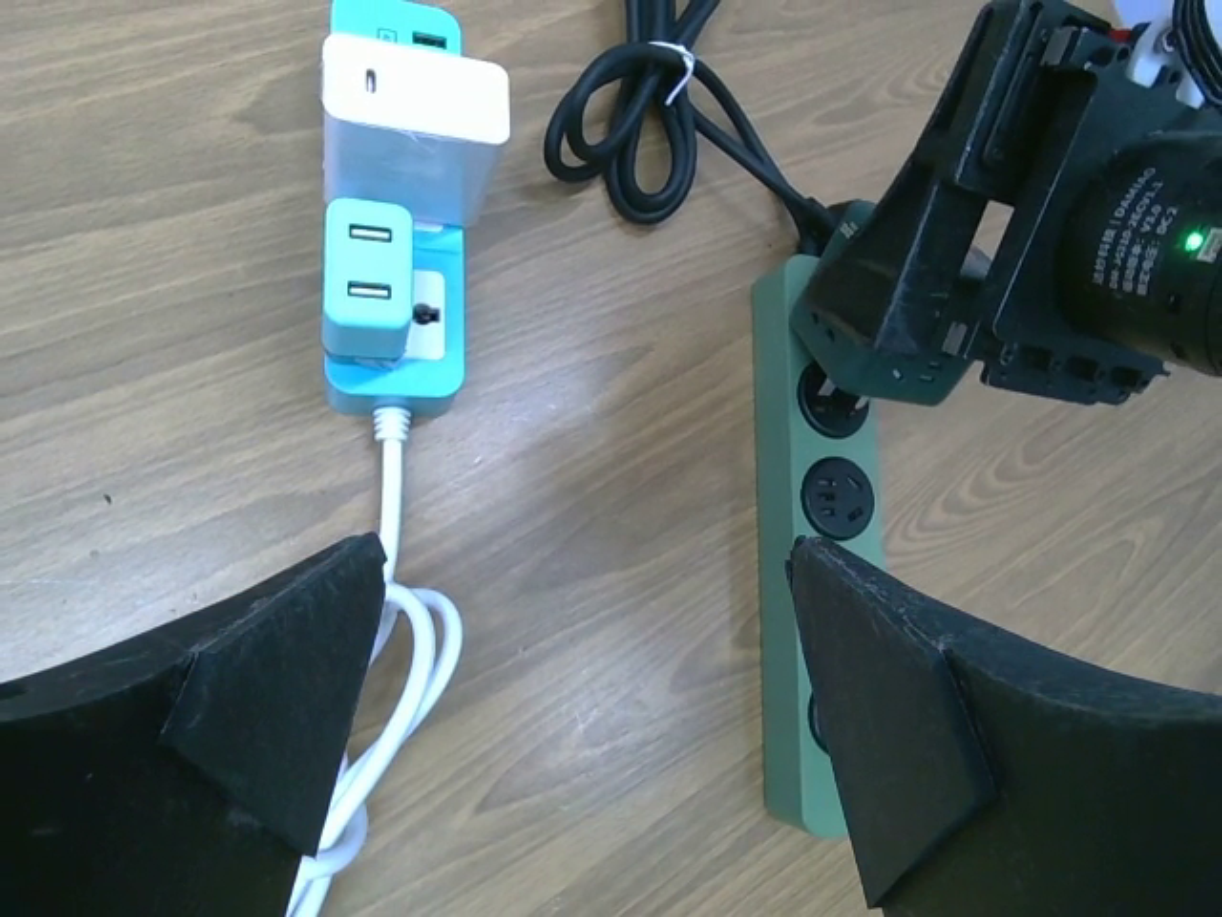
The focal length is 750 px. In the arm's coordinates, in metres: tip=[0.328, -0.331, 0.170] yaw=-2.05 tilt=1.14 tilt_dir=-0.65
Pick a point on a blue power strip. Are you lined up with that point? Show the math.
Blue power strip: at (422, 383)
Going straight down, the gripper lands at: (467, 594)
Gap right in the image: about -0.024 m
Gap up in the image: about 0.072 m
Image right, in the arm's axes = (cos(yaw), sin(yaw)) = (cos(-2.05), sin(-2.05)) = (-0.461, -0.887)
Image up, in the arm's axes = (-sin(yaw), cos(yaw)) = (0.887, -0.461)
Move = gap right * image right + gap up * image up = -0.024 * (-0.461, -0.887) + 0.072 * (0.887, -0.461) = (0.075, -0.012) m
New position = tip + move = (0.328, -0.331) + (0.075, -0.012) = (0.403, -0.343) m
Distance to move = sqrt(0.075^2 + (-0.012)^2) = 0.076 m
Lined up (within 0.02 m)? 0.076 >= 0.02, so no
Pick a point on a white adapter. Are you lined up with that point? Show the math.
White adapter: at (413, 115)
Going straight down, the gripper lands at: (467, 594)
Gap right in the image: about -0.036 m
Gap up in the image: about 0.136 m
Image right, in the arm's axes = (cos(yaw), sin(yaw)) = (cos(-2.05), sin(-2.05)) = (-0.461, -0.887)
Image up, in the arm's axes = (-sin(yaw), cos(yaw)) = (0.887, -0.461)
Move = gap right * image right + gap up * image up = -0.036 * (-0.461, -0.887) + 0.136 * (0.887, -0.461) = (0.137, -0.031) m
New position = tip + move = (0.328, -0.331) + (0.137, -0.031) = (0.465, -0.362) m
Distance to move = sqrt(0.137^2 + (-0.031)^2) = 0.140 m
Lined up (within 0.02 m)? 0.140 >= 0.02, so no
